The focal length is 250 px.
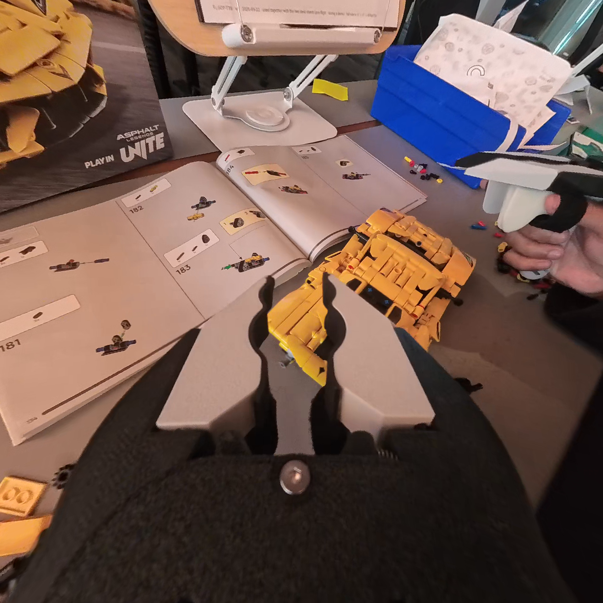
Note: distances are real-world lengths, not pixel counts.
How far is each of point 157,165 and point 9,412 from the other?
29.3 cm

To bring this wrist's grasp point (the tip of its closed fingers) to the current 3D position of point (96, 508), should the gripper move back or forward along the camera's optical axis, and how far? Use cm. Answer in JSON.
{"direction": "back", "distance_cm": 10.4}

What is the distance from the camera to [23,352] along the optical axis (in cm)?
18.7

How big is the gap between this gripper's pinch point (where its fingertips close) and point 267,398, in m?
0.107

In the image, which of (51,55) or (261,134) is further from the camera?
(261,134)

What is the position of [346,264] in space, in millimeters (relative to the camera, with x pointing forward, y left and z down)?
(244, -43, -36)

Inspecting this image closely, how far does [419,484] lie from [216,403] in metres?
0.050

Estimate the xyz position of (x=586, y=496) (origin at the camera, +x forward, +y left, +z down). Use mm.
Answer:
(198, -223, 152)

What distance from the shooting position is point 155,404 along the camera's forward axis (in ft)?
0.219

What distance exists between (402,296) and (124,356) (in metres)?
0.225

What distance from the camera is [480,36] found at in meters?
0.446

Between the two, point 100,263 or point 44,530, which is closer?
point 44,530

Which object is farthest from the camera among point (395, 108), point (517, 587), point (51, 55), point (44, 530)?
point (395, 108)

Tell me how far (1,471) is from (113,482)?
0.194 m

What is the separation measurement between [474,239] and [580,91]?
128.9 centimetres

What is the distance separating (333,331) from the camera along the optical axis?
11.0 centimetres

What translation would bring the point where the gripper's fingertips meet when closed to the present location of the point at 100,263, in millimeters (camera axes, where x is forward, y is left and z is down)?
(84, 188, -21)

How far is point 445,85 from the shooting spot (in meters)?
0.397

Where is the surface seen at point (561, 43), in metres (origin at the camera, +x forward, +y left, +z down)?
(4.601, -4.721, -4.692)

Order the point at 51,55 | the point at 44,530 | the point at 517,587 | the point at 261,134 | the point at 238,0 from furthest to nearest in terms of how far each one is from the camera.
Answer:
the point at 261,134, the point at 238,0, the point at 51,55, the point at 44,530, the point at 517,587

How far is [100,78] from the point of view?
0.237m

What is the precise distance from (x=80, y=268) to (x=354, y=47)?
415mm

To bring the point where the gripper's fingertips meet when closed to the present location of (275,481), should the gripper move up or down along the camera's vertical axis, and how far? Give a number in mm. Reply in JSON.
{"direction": "down", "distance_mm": 49}

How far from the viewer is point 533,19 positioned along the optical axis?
14.138 feet

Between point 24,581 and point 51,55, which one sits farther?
point 51,55

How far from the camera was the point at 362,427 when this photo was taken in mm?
68

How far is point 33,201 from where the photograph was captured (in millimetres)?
261
